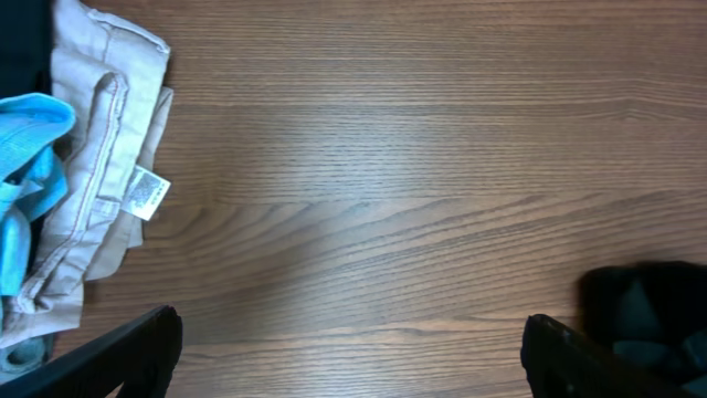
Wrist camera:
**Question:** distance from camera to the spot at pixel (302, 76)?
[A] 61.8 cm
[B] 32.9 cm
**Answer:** [B] 32.9 cm

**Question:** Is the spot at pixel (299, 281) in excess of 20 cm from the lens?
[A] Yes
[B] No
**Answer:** [A] Yes

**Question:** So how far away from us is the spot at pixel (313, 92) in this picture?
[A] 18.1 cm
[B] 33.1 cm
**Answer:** [B] 33.1 cm

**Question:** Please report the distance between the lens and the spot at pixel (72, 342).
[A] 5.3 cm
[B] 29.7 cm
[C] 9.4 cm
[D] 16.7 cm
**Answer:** [B] 29.7 cm

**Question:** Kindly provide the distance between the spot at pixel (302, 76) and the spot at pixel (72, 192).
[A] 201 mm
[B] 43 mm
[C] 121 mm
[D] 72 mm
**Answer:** [A] 201 mm

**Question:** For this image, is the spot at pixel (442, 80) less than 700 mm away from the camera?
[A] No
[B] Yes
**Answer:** [B] Yes

